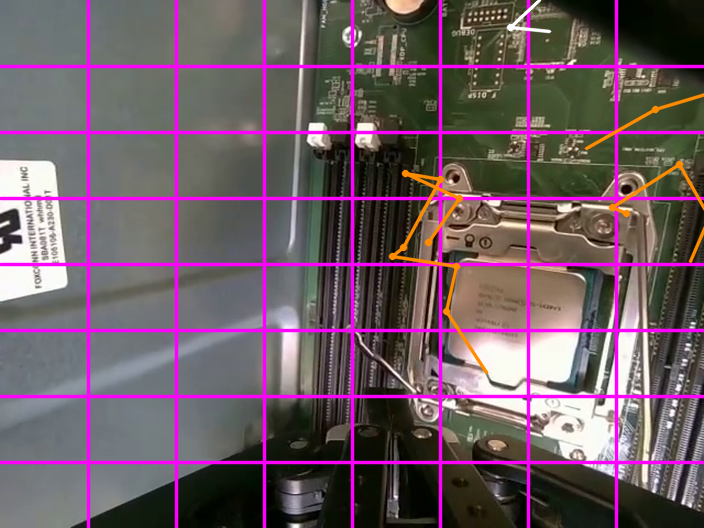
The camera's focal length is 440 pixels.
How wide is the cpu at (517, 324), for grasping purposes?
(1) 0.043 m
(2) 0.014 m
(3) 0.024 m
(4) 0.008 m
(1)
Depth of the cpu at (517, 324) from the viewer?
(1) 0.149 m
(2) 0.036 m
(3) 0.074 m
(1)
